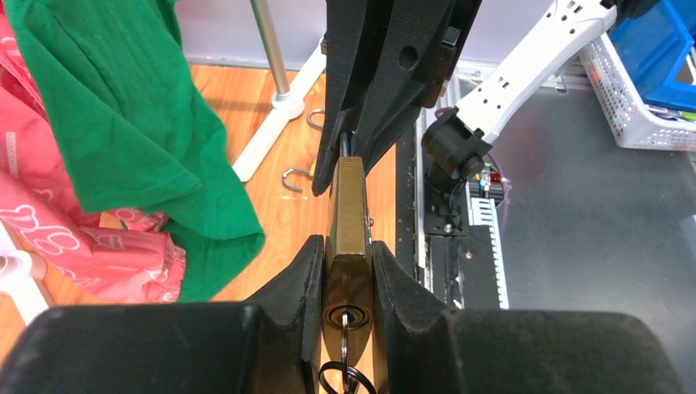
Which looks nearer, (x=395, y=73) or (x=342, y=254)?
(x=342, y=254)

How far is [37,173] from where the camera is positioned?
309 mm

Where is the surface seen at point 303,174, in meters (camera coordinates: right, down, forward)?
(-0.086, -0.044, 0.598)

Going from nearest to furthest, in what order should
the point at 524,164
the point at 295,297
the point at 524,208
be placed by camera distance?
the point at 295,297, the point at 524,208, the point at 524,164

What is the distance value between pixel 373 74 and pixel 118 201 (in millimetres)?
277

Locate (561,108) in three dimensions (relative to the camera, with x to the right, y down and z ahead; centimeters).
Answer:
(40.9, -18.1, 69.3)

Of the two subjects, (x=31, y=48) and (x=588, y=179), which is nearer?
(x=31, y=48)

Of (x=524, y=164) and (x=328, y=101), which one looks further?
(x=524, y=164)

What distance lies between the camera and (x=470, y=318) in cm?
3.4

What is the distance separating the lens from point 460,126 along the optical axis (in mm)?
474

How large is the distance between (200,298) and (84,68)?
329 millimetres

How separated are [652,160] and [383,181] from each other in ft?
1.640

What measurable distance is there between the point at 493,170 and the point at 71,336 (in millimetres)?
641

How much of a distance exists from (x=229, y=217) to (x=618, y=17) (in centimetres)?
55.0

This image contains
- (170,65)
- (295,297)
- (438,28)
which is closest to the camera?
(295,297)

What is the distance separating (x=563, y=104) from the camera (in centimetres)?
69.8

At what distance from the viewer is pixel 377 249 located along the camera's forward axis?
127 mm

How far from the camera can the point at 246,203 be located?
54.9 centimetres

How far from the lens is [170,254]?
0.469 m

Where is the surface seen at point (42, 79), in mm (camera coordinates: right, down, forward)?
(-202, -79, 227)

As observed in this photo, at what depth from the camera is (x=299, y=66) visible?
772mm

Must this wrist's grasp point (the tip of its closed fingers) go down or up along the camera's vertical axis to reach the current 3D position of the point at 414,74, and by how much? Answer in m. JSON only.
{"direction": "up", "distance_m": 0.076}

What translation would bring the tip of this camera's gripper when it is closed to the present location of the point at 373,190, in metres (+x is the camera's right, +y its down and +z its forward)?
(0.032, -0.035, 0.440)

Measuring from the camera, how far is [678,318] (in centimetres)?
50.5

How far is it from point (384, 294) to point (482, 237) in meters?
0.504

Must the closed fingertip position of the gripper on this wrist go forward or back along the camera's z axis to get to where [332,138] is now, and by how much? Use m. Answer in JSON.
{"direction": "forward", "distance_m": 0.021}

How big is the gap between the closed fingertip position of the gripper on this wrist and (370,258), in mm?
43
